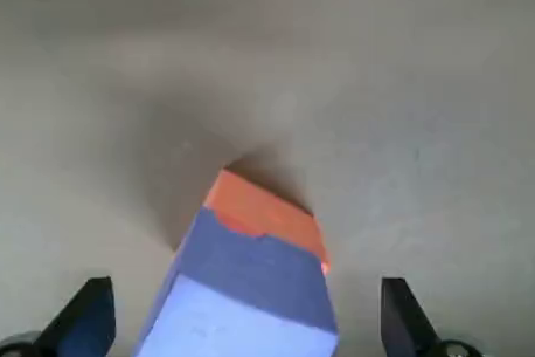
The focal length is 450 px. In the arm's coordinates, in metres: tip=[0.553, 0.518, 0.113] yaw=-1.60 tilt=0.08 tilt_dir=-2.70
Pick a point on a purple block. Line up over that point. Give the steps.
Purple block: pixel (241, 308)
Where the gripper would land: (251, 281)
Offset right in the image ≈ -0.003 m
Offset up in the image ≈ 0.002 m
Image right, in the arm's axes = (cos(yaw), sin(yaw)) = (cos(-1.60), sin(-1.60)) = (-0.029, -1.000)
Image up, in the arm's axes = (-sin(yaw), cos(yaw)) = (1.000, -0.029)
Move = offset right × image right + offset up × image up = -0.003 × (-0.029, -1.000) + 0.002 × (1.000, -0.029) = (0.002, 0.003) m
New position = tip + move = (0.553, 0.518) + (0.002, 0.003) = (0.555, 0.521) m
Length of the move = √(0.002² + 0.003²) = 0.004 m
Lined up before the move (within 0.02 m)? 0.004 < 0.02, so yes
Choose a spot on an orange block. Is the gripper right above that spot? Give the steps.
Orange block: pixel (263, 207)
Where the gripper would land: (251, 281)
Offset right in the image ≈ 0.004 m
Offset up in the image ≈ -0.002 m
Image right, in the arm's axes = (cos(yaw), sin(yaw)) = (cos(-1.60), sin(-1.60)) = (-0.029, -1.000)
Image up, in the arm's axes = (-sin(yaw), cos(yaw)) = (1.000, -0.029)
Move = offset right × image right + offset up × image up = 0.004 × (-0.029, -1.000) + (-0.002) × (1.000, -0.029) = (-0.002, -0.004) m
New position = tip + move = (0.553, 0.518) + (-0.002, -0.004) = (0.551, 0.514) m
Length of the move = √((-0.002)² + (-0.004)²) = 0.004 m
Lined up (within 0.02 m)? 0.004 < 0.02, so yes
